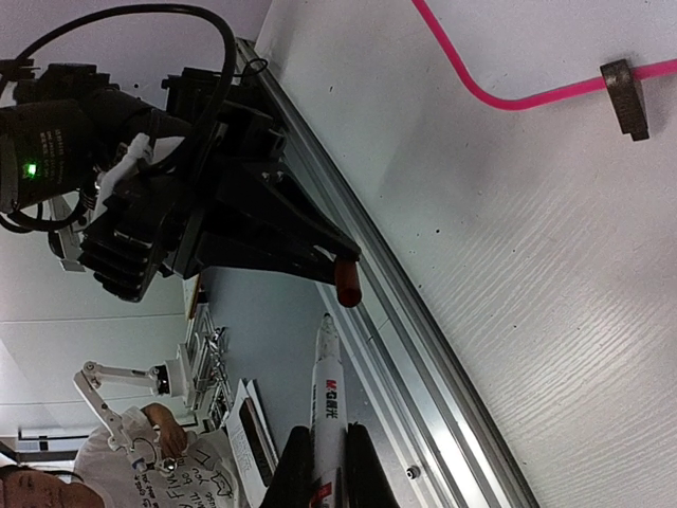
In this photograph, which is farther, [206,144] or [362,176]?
[362,176]

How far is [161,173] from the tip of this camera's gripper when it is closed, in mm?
115

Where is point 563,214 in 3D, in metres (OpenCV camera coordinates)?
(0.133, -0.023, 0.179)

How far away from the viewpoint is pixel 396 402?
283mm

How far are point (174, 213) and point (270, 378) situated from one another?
1.441ft

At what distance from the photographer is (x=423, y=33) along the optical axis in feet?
0.850

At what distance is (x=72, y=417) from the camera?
7.532ft

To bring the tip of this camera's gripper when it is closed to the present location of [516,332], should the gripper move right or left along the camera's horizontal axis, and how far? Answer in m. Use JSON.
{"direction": "right", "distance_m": 0.115}

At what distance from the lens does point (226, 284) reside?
0.675 meters

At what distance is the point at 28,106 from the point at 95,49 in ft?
1.698

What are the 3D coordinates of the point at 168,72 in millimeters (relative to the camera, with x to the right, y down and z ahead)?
(-304, -343, 580)

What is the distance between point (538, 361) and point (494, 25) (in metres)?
0.187

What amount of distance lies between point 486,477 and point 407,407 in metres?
0.087

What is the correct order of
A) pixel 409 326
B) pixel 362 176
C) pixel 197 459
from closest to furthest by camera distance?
pixel 409 326 < pixel 362 176 < pixel 197 459

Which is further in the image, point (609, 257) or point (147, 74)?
point (147, 74)

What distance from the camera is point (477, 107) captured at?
0.224m

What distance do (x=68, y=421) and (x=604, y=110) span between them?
11.769 feet

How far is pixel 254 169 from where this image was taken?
0.175m

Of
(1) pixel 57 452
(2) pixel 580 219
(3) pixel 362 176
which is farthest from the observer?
(1) pixel 57 452

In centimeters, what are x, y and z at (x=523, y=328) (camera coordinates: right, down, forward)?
(12.0, 4.6, 20.2)

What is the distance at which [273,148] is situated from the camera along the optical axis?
20.8 centimetres

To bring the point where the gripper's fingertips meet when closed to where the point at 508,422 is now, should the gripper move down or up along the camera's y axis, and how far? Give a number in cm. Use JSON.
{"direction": "down", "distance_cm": 6.1}

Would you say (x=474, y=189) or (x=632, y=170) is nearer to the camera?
(x=632, y=170)

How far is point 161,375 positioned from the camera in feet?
3.034

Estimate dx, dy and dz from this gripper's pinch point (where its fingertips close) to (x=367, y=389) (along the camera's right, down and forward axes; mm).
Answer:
(31, 70, 219)

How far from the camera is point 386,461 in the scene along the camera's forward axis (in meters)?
0.292

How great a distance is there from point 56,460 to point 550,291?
14.926ft
